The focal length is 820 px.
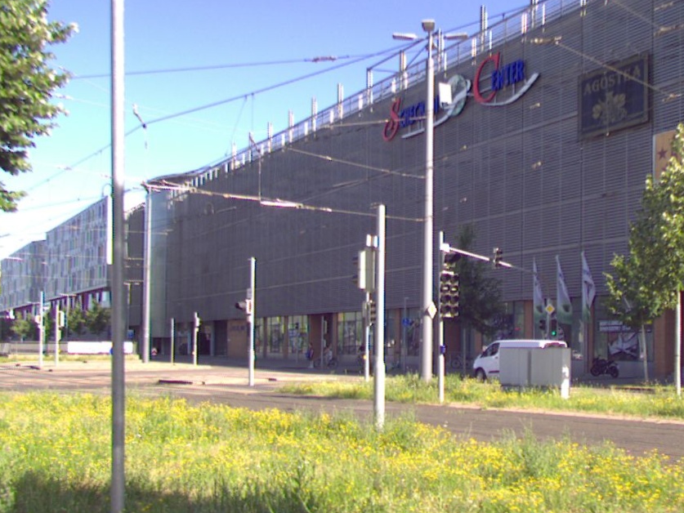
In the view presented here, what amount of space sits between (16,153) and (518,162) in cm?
5295

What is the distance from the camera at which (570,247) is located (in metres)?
48.9

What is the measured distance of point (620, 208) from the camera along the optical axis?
1795 inches

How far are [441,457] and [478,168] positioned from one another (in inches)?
1957

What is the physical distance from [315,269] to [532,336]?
3147 centimetres

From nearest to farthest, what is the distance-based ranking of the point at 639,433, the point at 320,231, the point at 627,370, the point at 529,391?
the point at 639,433 → the point at 529,391 → the point at 627,370 → the point at 320,231

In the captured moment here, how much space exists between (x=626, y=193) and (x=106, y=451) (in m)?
40.3

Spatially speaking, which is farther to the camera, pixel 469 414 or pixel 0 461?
pixel 469 414

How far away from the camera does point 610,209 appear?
4677 centimetres

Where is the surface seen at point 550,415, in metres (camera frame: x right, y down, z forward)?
(5.03, 3.70, 18.99)

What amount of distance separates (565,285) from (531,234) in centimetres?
446

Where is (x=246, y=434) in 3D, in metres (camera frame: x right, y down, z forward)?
(-1.52, 2.81, 13.23)

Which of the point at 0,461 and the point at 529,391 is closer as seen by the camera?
the point at 0,461

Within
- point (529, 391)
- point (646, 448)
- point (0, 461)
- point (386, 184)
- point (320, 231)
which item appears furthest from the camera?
point (320, 231)

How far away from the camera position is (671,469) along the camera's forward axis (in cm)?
935

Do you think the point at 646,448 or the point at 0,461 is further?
the point at 646,448

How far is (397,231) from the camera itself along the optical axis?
219 feet

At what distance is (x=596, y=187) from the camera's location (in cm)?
4743

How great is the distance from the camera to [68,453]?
9915mm

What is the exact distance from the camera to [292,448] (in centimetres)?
1129

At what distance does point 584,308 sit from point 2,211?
3926 cm

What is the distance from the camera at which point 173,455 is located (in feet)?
33.4

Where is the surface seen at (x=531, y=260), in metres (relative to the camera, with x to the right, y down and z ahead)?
(12.28, 0.26, 51.61)
